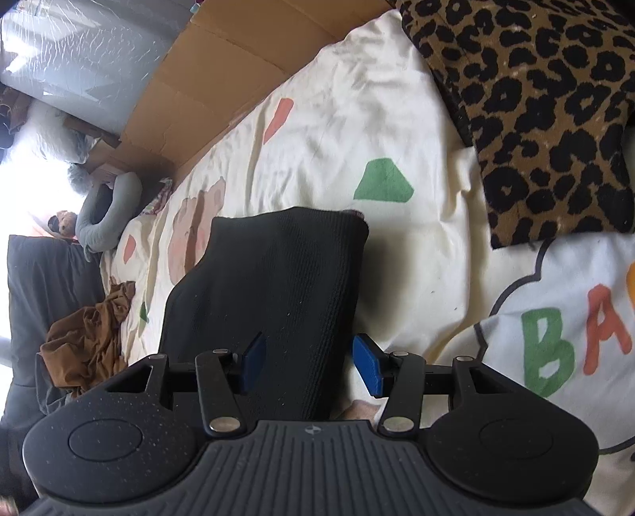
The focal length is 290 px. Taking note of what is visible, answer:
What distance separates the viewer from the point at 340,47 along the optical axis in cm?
31.4

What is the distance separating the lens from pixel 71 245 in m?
0.76

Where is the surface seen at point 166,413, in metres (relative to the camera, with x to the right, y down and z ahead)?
(-0.033, 0.033, 0.055)

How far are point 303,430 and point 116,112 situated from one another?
0.90 m

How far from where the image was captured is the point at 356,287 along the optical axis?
19.1cm

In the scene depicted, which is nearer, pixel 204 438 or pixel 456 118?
pixel 204 438

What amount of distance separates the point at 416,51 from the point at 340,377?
303 mm

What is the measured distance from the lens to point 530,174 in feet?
0.41

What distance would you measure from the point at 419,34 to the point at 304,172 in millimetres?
186

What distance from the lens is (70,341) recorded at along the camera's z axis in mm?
626

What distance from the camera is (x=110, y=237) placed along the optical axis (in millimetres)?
715

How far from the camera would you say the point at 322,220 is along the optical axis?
209 mm

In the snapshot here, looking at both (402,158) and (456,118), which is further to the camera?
(402,158)

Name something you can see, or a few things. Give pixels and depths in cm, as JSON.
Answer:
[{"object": "bedspread", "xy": [357, 119], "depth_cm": 26.6}, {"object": "leopard-print cloth", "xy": [536, 111], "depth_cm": 11.5}, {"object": "crumpled brown garment", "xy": [91, 337], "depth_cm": 66.4}]

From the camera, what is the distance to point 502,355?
0.13m

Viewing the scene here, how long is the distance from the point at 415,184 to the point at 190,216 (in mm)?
437

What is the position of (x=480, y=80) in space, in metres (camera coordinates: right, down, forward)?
(0.105, -0.119, 0.137)
